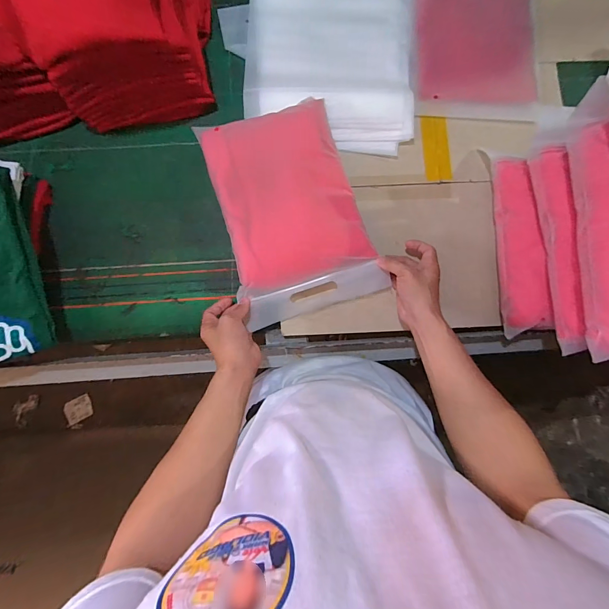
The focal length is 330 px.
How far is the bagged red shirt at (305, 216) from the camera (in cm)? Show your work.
Edges: (260, 116), (322, 309)
True size ≈ 32.8 cm
Size in pixels = √((322 − 260)² + (309 − 116)²) = 203 px
Distance from the camera = focal length × true size / size in pixels = 330 × 32.8 / 203 = 53.3 cm
